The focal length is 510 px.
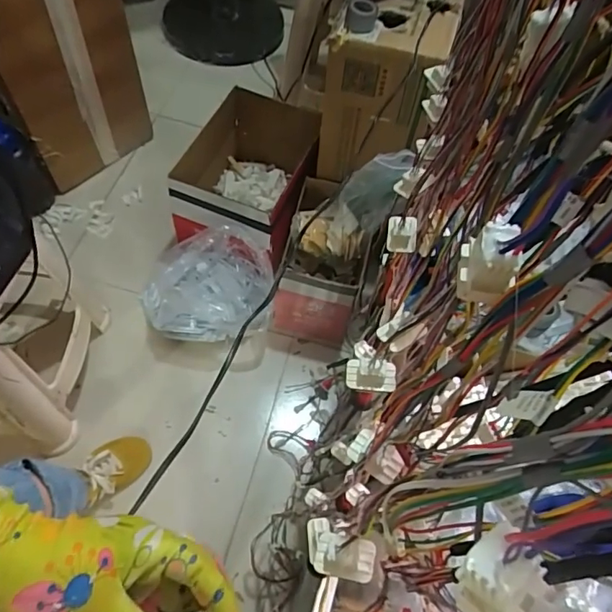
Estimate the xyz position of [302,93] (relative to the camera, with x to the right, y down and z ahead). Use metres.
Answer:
(-0.011, -0.691, 1.657)

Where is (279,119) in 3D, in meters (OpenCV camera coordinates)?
(-0.074, -0.510, 1.389)

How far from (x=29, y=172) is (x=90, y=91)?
250mm

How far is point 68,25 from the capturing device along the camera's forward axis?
1.12 meters

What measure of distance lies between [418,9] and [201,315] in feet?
2.60

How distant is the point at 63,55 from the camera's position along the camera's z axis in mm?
1185

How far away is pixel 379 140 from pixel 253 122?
424 millimetres

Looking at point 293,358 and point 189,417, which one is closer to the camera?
point 189,417

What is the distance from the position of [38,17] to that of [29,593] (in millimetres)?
1143

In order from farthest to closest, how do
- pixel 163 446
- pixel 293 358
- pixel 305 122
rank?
pixel 305 122 > pixel 293 358 > pixel 163 446

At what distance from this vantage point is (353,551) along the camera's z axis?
0.36 metres

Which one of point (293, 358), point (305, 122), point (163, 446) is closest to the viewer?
point (163, 446)

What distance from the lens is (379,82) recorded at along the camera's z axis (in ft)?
3.25

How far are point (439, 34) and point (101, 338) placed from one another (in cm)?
102.3

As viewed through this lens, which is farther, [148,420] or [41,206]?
[41,206]

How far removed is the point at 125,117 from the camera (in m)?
1.49

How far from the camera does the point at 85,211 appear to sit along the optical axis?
1361mm

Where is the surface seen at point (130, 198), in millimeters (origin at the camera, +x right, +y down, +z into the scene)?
(-491, -301, 1425)

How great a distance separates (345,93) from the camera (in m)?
1.02

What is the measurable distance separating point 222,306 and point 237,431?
0.28 m

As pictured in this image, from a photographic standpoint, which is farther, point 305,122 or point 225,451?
point 305,122

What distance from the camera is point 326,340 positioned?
1238 millimetres

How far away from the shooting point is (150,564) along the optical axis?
0.28 metres
